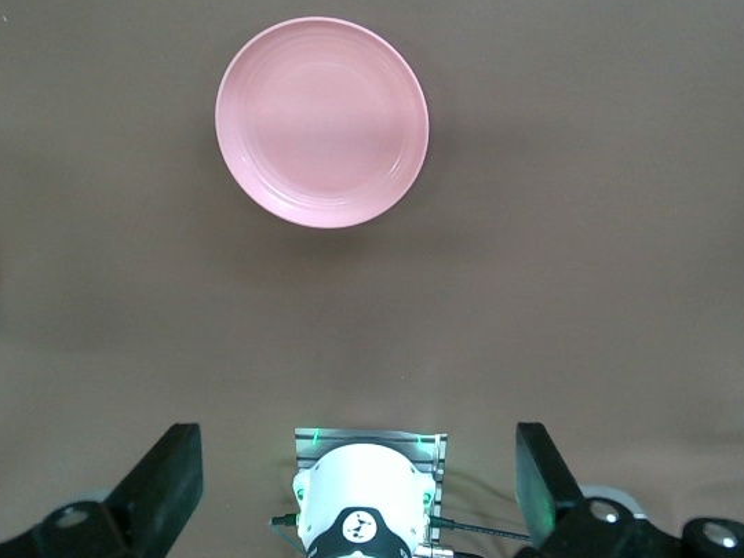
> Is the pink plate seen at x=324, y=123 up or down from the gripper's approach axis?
It's up in the gripper's frame.
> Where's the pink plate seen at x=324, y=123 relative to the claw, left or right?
It's left for the pink plate seen at x=324, y=123.
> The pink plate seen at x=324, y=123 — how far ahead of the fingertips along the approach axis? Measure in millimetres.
I'd say 367mm.
